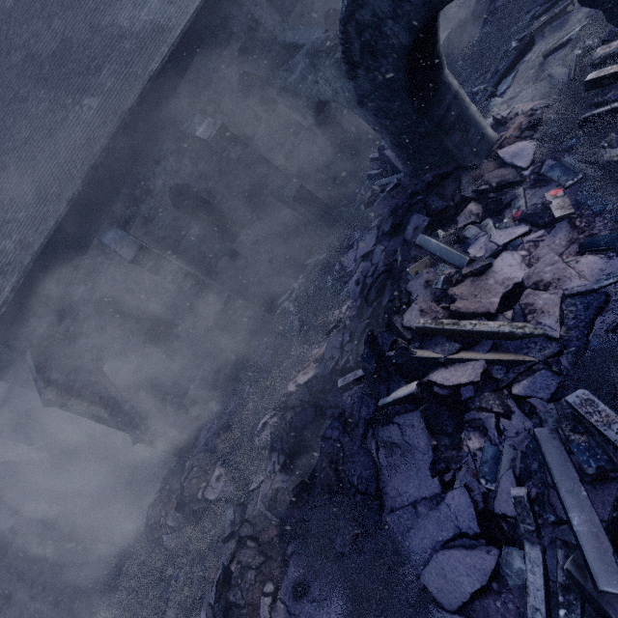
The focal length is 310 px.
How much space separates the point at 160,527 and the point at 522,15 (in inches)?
674

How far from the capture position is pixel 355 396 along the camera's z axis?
536 centimetres

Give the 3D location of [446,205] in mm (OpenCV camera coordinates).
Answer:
(2674, -2017, 6004)

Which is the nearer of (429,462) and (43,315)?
(429,462)

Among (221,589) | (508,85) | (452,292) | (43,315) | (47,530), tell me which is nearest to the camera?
(452,292)

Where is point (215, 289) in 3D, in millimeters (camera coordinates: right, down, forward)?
(-2980, -633, 9883)

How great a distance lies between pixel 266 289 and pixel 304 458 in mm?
7136

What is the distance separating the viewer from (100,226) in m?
9.55

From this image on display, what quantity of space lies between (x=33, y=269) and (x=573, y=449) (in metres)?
12.6

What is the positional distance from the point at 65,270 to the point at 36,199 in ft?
7.34

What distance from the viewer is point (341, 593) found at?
3.92 m

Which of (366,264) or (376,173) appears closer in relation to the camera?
(366,264)

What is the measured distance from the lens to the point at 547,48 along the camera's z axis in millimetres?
6406

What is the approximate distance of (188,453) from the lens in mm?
10617

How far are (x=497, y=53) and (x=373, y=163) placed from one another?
451 cm

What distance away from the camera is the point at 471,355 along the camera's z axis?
4.05 meters

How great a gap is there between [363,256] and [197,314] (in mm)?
6323

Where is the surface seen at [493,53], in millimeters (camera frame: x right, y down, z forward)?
(4738, -6545, 7918)

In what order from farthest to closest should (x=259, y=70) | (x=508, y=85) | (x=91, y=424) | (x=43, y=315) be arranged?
1. (x=91, y=424)
2. (x=259, y=70)
3. (x=43, y=315)
4. (x=508, y=85)

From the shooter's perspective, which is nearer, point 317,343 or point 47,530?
point 317,343

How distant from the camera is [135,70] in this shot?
9.23 meters

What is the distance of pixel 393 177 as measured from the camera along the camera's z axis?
891 cm

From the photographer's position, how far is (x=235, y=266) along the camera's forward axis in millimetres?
11172
